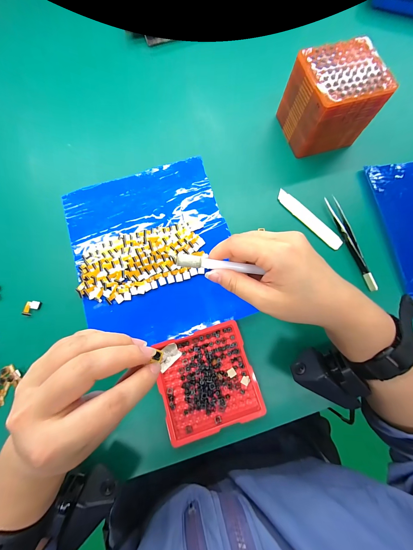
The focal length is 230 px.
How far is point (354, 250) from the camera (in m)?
0.278
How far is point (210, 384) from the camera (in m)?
0.239
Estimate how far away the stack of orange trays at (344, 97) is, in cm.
29.3
